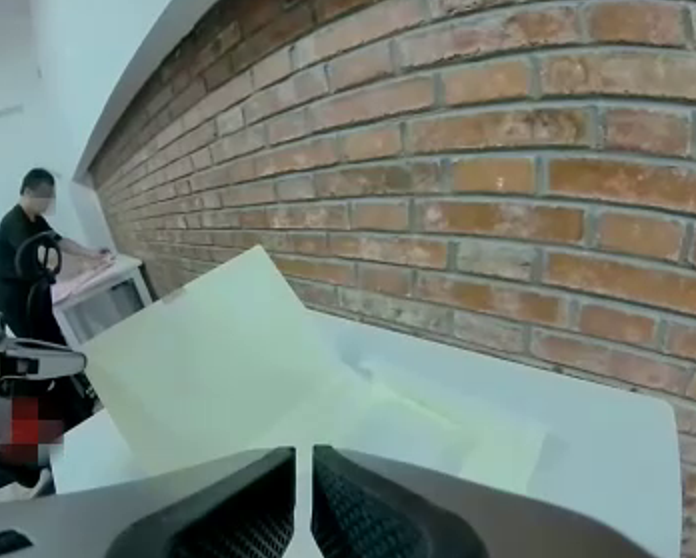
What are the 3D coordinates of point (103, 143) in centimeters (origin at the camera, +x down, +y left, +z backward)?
(-72.5, 121.0, -118.2)

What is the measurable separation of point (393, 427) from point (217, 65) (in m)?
0.812

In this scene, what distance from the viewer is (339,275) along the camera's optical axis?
2.064 ft

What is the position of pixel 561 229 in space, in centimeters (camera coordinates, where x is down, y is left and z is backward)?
(-6.6, -27.2, -35.6)

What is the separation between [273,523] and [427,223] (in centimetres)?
44.7

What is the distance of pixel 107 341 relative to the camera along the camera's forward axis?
318 mm

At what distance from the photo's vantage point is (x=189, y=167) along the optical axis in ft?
2.728

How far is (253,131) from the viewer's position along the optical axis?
2.010 feet

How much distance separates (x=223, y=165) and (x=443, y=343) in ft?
2.197

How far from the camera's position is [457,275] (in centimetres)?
47.2

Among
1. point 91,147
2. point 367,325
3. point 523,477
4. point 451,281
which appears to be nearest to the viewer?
point 523,477

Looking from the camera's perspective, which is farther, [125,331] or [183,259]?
[183,259]

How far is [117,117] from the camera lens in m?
0.917

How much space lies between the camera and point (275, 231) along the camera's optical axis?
700mm

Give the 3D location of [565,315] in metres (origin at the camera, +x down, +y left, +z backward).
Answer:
(0.045, -0.306, -0.388)

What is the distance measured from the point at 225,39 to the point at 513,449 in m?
0.892

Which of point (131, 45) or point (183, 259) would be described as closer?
point (131, 45)

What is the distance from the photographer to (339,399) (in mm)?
442

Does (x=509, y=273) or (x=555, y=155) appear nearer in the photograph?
(x=555, y=155)

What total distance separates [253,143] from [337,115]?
0.239 m

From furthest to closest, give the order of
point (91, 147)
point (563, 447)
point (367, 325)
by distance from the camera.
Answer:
point (91, 147) → point (367, 325) → point (563, 447)

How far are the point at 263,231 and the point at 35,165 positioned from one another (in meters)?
2.361

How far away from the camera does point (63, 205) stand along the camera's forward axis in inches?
67.22
